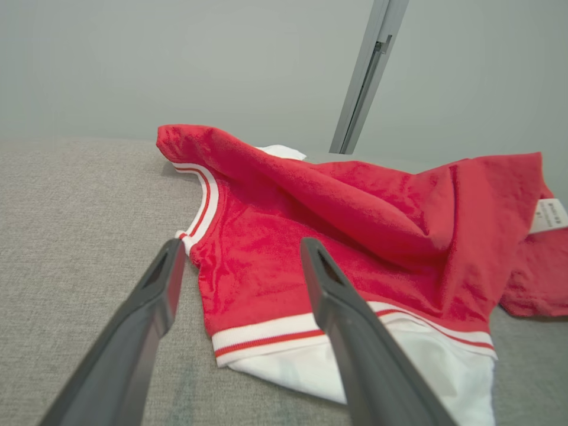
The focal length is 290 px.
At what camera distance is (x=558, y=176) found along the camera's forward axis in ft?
2.93

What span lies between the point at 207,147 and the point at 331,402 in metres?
0.21

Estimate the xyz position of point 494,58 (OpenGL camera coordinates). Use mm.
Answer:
(453, 335, -677)

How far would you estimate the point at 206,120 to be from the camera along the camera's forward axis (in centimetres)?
64.7

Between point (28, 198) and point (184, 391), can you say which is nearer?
point (184, 391)

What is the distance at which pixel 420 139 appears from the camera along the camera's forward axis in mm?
775

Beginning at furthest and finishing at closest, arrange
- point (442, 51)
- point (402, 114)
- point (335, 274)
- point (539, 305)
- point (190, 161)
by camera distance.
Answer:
point (402, 114), point (442, 51), point (190, 161), point (539, 305), point (335, 274)

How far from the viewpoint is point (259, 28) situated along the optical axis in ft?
1.85

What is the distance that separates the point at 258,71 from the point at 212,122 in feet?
0.48

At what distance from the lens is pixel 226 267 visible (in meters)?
0.19

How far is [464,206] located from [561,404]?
12.8 centimetres

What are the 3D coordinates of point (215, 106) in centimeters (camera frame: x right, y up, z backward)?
(-15.0, 23.3, -63.5)

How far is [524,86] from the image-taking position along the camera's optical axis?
0.72m

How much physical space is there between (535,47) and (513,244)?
71.7cm

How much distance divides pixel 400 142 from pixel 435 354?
709 millimetres

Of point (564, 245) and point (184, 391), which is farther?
point (564, 245)

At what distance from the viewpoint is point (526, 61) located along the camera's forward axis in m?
0.69

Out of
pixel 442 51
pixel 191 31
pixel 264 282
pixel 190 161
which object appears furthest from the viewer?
pixel 442 51

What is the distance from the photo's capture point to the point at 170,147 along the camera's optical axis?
0.27 m

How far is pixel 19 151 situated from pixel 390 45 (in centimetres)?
67.7

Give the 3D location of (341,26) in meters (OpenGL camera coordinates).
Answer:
(0.110, 0.362, -0.590)

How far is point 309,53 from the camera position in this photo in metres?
0.61

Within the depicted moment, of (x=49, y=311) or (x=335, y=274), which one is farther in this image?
(x=49, y=311)
